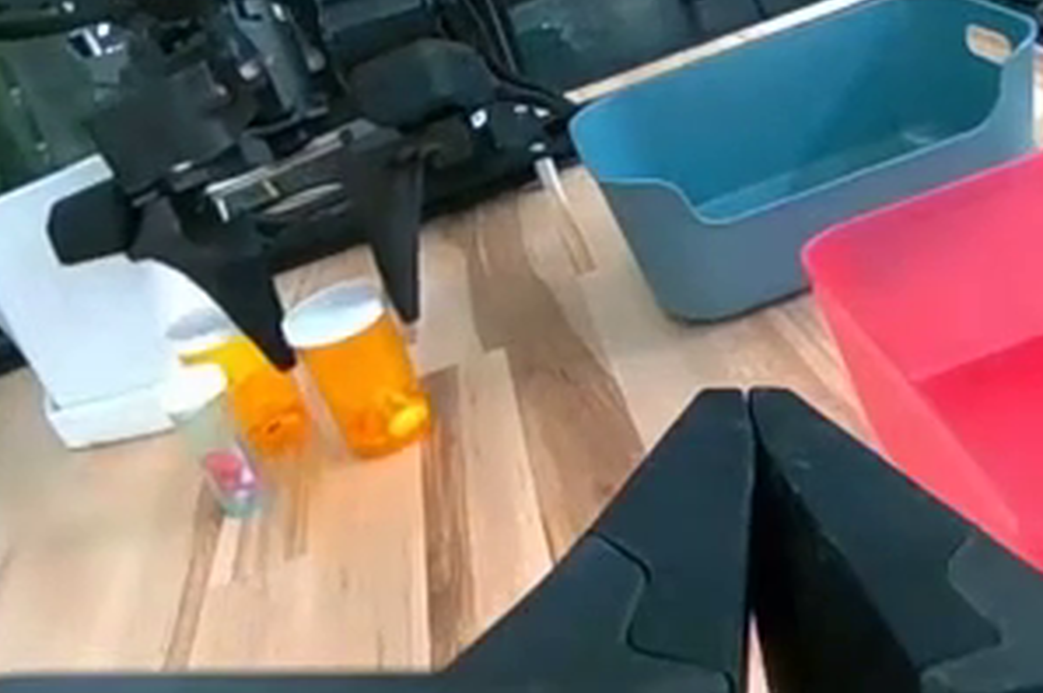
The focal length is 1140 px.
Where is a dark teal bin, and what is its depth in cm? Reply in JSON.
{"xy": [831, 117], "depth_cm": 61.2}
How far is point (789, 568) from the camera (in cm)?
8.3
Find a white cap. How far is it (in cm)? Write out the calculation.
Pixel: (341, 309)
Opposite edges: (286, 330), (379, 299)
Size in the image = sqrt((379 - 286)^2 + (330 - 299)^2) = 98 px
Real size ≈ 4.2 cm
Distance = focal length * real size / size in the image = 1140 * 4.2 / 98 = 48.9 cm
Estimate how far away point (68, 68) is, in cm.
57.3
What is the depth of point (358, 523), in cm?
44.6
